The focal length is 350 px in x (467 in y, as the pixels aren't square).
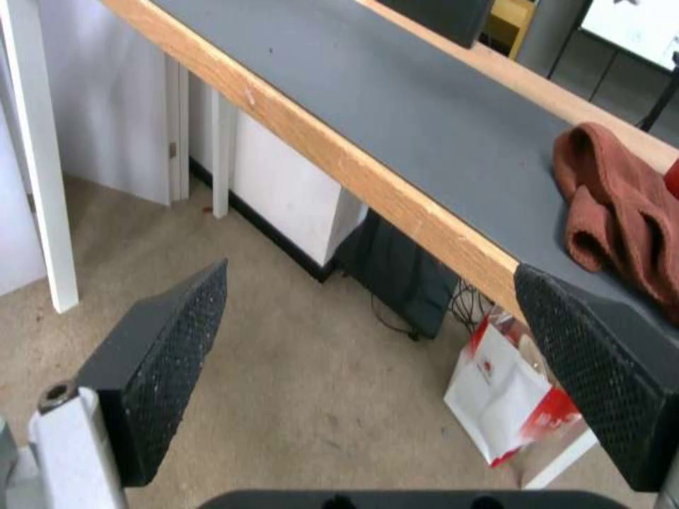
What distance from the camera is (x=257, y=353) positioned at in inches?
38.05

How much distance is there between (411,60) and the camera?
17.93 inches

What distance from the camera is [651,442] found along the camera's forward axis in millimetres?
71

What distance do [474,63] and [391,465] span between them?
722 mm

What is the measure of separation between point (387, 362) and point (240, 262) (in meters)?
0.544

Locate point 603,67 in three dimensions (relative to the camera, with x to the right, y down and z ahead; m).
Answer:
(1.665, -0.898, 2.146)

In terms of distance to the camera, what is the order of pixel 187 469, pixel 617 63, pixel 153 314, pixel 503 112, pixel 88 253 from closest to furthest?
pixel 153 314, pixel 503 112, pixel 187 469, pixel 88 253, pixel 617 63

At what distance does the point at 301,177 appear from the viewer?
1.143 metres

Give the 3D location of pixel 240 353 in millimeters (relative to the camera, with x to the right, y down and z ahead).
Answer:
(-274, 201, 951)

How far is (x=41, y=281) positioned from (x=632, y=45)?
266.9 centimetres

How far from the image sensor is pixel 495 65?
2.112 ft

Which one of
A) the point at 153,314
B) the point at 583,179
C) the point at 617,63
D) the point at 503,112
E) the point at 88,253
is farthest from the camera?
the point at 617,63

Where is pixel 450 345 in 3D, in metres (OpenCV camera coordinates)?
(0.391, 0.232, 1.204)

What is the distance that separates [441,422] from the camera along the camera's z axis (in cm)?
100.2

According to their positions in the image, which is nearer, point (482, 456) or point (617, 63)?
point (482, 456)

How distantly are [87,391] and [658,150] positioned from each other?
0.817 meters

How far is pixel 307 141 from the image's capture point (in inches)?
9.87

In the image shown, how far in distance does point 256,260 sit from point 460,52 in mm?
809

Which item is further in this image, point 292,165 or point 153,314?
point 292,165

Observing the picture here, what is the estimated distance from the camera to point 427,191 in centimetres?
23.2

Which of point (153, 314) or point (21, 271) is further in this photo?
point (21, 271)

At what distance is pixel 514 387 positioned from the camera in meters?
0.908

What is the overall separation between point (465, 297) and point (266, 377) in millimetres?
841
